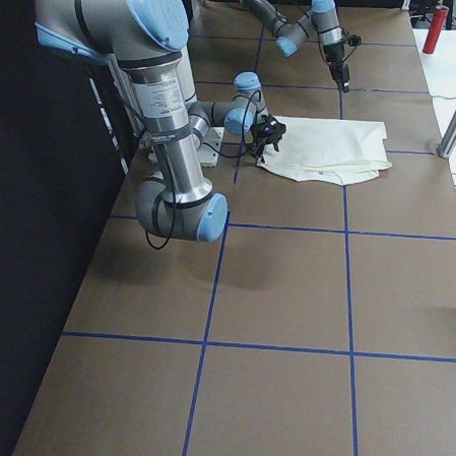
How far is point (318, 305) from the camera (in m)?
1.084
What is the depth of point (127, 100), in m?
1.310
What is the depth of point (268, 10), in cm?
145.9
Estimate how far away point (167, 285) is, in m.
1.117
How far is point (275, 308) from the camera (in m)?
1.078
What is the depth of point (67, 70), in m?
1.037
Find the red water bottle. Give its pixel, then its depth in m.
(436, 27), 1.962 m
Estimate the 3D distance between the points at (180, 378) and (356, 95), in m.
1.347
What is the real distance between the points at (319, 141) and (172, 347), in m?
0.931
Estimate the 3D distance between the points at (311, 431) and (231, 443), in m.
0.192
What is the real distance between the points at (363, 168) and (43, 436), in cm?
124.4
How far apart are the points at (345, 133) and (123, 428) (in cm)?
124.0
